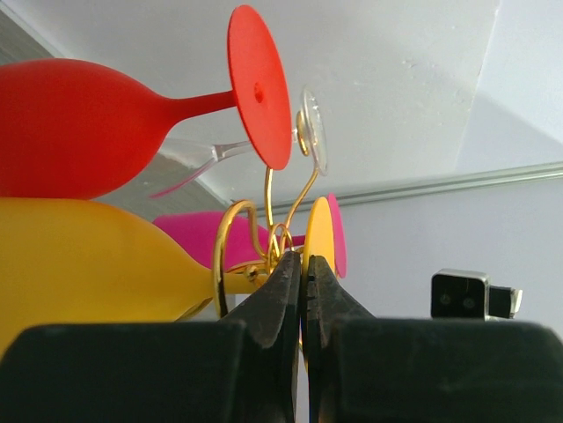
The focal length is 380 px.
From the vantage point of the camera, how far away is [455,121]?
0.709 m

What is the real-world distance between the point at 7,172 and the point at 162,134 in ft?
0.251

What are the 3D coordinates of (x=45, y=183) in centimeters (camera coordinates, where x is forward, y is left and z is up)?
(20.2, 12.1, 1.4)

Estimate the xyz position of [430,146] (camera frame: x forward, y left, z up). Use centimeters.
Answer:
(79.4, -32.1, 13.9)

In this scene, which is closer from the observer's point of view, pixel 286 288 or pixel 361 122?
pixel 286 288

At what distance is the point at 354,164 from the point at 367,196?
0.501ft

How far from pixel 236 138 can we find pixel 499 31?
0.475 meters

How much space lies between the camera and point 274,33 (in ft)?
1.703

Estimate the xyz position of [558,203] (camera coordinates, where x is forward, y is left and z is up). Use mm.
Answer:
(851, -658, 20)

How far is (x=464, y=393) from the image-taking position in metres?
0.029

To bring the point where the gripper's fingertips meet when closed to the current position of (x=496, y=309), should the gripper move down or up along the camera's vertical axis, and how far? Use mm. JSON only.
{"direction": "down", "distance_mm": 57}

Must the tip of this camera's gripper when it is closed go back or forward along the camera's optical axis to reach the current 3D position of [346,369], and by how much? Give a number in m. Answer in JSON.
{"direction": "back", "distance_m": 0.117}

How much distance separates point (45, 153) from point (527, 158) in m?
0.948

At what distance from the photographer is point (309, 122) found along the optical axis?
0.951ft

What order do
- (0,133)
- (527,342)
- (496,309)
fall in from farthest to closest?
(496,309), (0,133), (527,342)

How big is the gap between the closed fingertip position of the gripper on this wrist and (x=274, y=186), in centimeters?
80.5

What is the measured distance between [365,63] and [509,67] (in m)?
0.238

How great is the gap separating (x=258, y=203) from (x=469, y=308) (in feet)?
2.576

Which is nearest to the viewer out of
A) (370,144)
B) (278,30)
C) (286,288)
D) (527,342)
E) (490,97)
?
(527,342)

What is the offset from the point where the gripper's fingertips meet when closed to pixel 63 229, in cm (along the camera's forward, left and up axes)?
(2.1, 10.2, 1.1)

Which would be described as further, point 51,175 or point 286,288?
point 51,175

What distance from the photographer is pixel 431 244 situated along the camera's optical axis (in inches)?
35.88

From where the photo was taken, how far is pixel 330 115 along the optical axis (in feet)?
2.267

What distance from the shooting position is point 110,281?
6.40 inches

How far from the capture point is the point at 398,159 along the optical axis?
0.837 metres

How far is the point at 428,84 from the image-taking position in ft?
2.025

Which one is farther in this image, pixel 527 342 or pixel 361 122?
pixel 361 122
